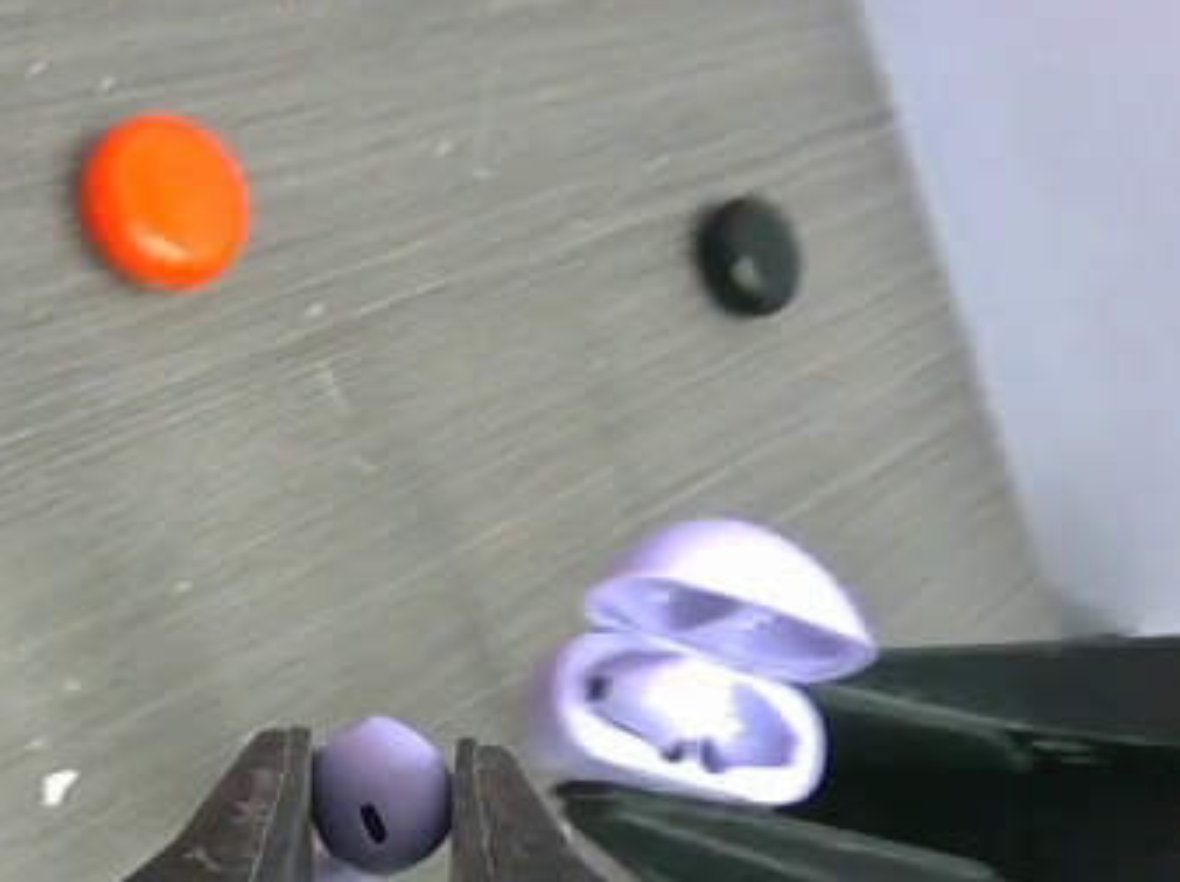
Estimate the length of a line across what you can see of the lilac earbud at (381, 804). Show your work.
Real size ≈ 1.6 cm
Opposite edges: (381, 719), (381, 873)
Size in pixels = 873 - 719 = 154 px
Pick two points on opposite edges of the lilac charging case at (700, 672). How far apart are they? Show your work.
Real size ≈ 4.1 cm
Opposite edges: (686, 791), (719, 524)
Size in pixels = √((719 - 686)² + (791 - 524)²) = 269 px
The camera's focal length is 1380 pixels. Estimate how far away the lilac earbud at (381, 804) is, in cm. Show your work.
Distance = focal length · real size / size in pixels = 1380 · 1.6 / 154 = 14.3 cm
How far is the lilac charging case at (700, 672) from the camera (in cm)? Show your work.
Distance = focal length · real size / size in pixels = 1380 · 4.1 / 269 = 21.0 cm
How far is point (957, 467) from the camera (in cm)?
64.9
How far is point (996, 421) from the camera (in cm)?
67.1
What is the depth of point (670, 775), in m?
0.208
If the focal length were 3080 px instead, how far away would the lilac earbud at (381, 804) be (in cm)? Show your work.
Distance = focal length · real size / size in pixels = 3080 · 1.6 / 154 = 32.0 cm
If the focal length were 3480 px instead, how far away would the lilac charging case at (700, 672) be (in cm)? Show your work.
Distance = focal length · real size / size in pixels = 3480 · 4.1 / 269 = 53.0 cm
